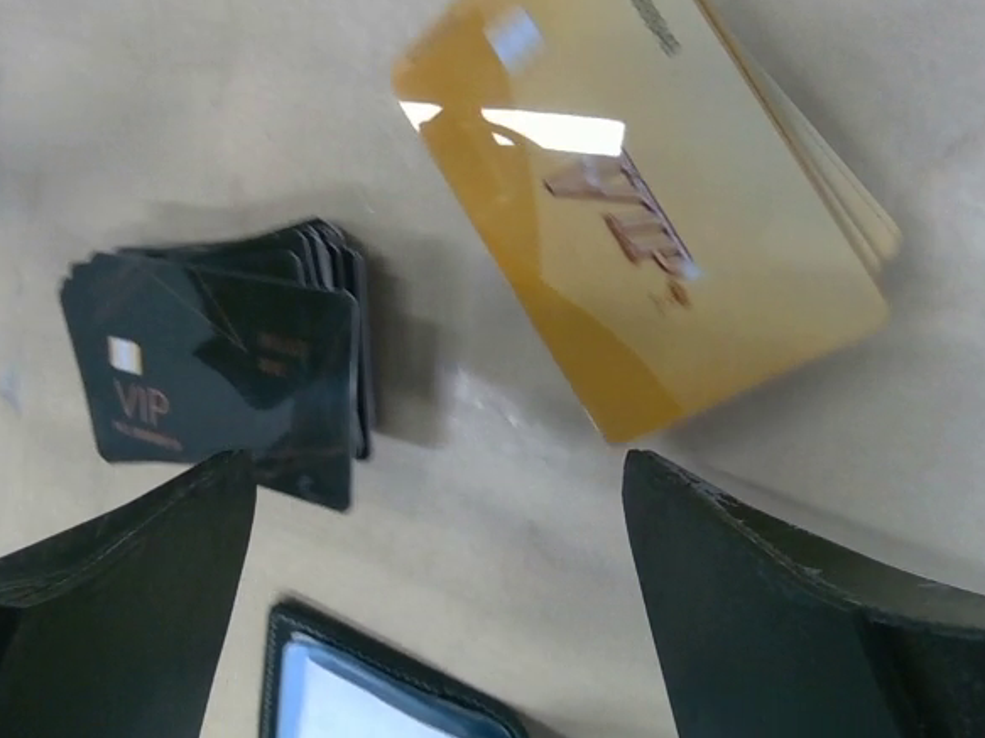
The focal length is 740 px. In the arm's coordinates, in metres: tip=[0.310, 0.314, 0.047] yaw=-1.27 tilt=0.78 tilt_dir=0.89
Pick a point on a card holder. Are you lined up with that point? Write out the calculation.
Card holder: at (328, 662)
Where the gripper would land if it went straight down: (506, 427)
Gap right in the picture ~ -0.051 m
Gap up in the picture ~ -0.075 m
Picture right, in the arm's axes = (cos(yaw), sin(yaw)) = (cos(-1.27), sin(-1.27)) = (0.296, -0.955)
Picture up, in the arm's axes = (-sin(yaw), cos(yaw)) = (0.955, 0.296)
Move = gap right * picture right + gap up * picture up = -0.051 * (0.296, -0.955) + (-0.075) * (0.955, 0.296) = (-0.087, 0.027) m
Goal = tip + move = (0.310, 0.314) + (-0.087, 0.027) = (0.223, 0.341) m
Length of the move = sqrt((-0.087)**2 + 0.027**2) = 0.091 m
Lined up (within 0.02 m)? 0.091 >= 0.02, so no
